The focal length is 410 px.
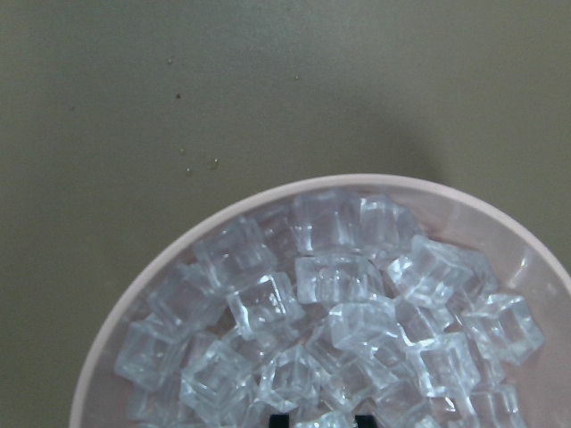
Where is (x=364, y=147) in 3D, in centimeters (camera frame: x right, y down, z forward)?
(4.5, -3.7, 23.7)

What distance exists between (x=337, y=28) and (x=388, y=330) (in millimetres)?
160

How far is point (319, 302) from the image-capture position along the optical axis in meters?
0.185

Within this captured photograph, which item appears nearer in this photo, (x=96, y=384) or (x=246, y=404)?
(x=96, y=384)

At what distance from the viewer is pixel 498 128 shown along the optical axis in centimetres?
24.4

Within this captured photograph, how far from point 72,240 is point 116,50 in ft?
0.343

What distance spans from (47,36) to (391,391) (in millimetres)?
249

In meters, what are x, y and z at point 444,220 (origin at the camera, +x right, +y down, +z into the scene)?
(0.064, 0.003, 0.167)

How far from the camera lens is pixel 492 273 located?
0.184 metres

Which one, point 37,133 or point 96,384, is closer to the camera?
point 96,384

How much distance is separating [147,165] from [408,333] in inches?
6.26

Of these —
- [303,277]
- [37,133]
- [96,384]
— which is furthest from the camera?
[37,133]

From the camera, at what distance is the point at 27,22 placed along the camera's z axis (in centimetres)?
20.8

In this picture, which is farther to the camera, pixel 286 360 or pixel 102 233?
pixel 102 233

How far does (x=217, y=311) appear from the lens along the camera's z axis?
17.6cm

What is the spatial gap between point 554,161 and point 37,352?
12.76 inches

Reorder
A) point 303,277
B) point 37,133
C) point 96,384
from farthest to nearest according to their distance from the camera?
1. point 37,133
2. point 303,277
3. point 96,384

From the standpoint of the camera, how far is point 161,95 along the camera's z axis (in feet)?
0.724

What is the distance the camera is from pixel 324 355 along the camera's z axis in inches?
7.78

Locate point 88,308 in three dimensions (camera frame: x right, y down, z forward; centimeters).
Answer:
(-11.2, 5.4, 23.3)

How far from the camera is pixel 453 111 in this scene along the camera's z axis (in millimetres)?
239

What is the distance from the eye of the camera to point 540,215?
0.838 feet

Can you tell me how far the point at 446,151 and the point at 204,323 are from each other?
0.167m
